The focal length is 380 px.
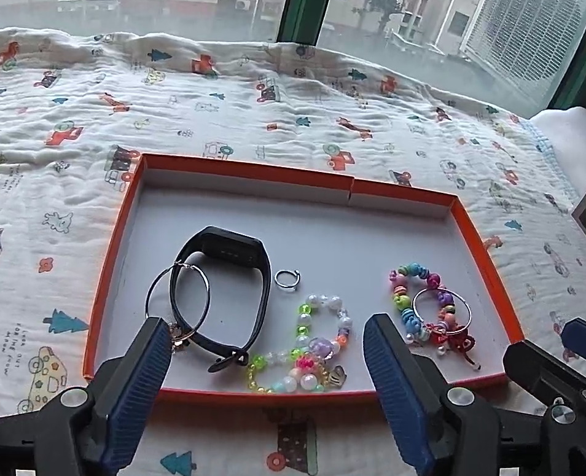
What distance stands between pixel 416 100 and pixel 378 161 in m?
0.22

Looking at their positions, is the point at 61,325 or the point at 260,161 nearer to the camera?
the point at 61,325

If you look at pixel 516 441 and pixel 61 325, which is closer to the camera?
pixel 516 441

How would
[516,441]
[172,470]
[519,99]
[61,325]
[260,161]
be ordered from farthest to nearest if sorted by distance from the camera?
[519,99], [260,161], [61,325], [172,470], [516,441]

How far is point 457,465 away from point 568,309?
0.38 meters

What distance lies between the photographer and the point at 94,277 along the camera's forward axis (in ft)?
0.77

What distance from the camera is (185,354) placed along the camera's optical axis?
0.21 meters

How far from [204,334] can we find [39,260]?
134 mm

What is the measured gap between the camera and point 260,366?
0.22 metres

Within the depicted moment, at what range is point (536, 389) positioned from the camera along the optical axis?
4.92 inches

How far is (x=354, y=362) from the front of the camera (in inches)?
9.44

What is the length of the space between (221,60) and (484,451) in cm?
50.6

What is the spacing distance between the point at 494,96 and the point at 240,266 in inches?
25.26

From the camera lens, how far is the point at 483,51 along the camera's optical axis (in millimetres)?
559

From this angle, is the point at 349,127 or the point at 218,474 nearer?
the point at 218,474

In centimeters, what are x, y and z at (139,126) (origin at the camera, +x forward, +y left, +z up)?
(34.7, 15.4, 11.2)

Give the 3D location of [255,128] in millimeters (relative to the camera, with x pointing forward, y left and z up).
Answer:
(395, 40, 119)

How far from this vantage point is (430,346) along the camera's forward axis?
26.2cm

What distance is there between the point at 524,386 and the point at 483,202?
0.33 metres

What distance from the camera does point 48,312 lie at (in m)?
0.20

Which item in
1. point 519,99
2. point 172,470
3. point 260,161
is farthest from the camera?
point 519,99

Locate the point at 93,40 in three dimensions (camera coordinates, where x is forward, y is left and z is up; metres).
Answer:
(0.402, 0.264, 0.263)

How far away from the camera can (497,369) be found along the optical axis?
259 mm
